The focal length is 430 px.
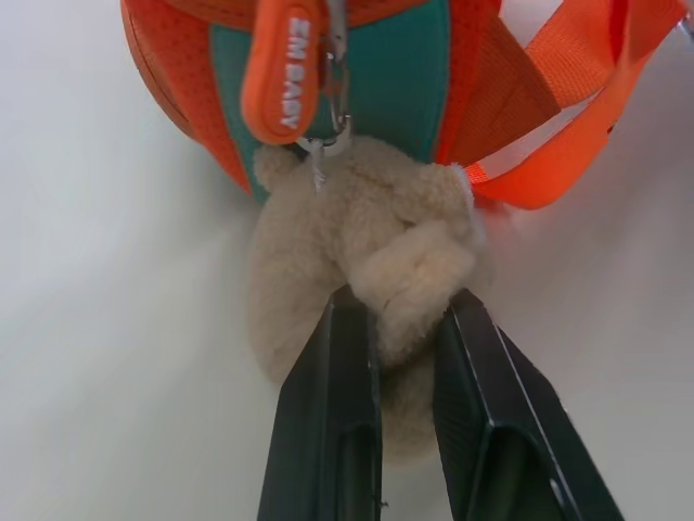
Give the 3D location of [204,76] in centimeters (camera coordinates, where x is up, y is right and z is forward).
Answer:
(3.9, -3.0, 9.0)

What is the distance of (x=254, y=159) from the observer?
0.102 meters

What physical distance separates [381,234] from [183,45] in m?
0.054

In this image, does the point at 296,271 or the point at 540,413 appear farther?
the point at 296,271

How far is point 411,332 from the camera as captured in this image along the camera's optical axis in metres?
0.076

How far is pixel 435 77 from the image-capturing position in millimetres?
85

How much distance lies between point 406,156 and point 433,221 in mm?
17

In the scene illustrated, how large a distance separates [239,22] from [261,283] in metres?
0.054

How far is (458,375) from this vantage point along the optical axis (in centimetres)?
6.7

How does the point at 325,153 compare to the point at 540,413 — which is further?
the point at 325,153

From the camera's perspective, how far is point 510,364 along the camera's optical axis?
0.067 meters

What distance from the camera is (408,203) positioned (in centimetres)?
8.9

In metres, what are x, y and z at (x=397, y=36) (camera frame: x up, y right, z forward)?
(0.042, 0.009, 0.078)

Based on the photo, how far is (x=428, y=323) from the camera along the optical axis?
2.99 inches

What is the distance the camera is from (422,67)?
0.084m

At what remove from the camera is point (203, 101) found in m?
0.097

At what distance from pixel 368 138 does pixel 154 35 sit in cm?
4.7

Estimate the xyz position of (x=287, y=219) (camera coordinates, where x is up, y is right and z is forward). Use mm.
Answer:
(10, -13, 97)

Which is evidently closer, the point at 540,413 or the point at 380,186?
the point at 540,413

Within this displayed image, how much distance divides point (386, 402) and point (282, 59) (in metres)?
0.062
